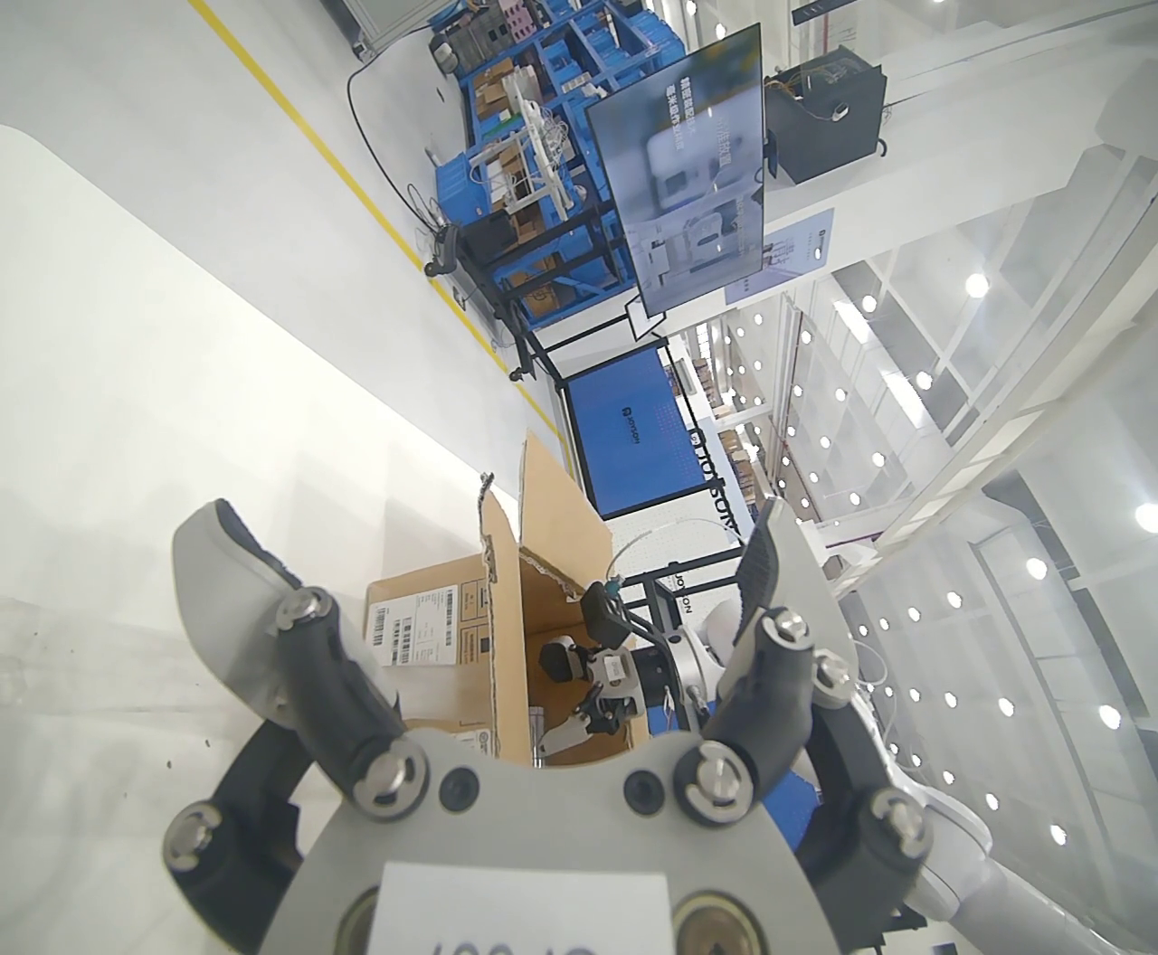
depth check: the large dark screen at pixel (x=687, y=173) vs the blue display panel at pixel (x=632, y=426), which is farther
the blue display panel
